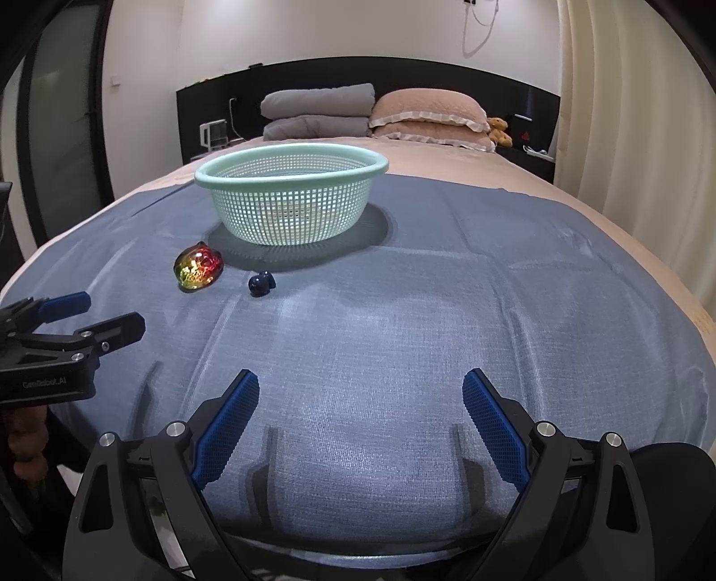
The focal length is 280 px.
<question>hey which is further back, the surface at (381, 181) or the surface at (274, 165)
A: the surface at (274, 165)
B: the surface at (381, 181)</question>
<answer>B</answer>
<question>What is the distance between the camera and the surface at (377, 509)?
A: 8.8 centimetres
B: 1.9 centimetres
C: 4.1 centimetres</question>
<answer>A</answer>
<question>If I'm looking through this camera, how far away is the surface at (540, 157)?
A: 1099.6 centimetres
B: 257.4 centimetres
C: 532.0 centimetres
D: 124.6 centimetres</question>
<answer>D</answer>
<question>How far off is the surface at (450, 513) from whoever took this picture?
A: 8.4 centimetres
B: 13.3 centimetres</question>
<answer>A</answer>
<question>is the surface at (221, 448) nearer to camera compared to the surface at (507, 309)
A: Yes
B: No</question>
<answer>A</answer>
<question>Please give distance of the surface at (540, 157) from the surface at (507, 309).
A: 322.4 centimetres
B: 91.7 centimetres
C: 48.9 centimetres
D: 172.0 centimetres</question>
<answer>D</answer>
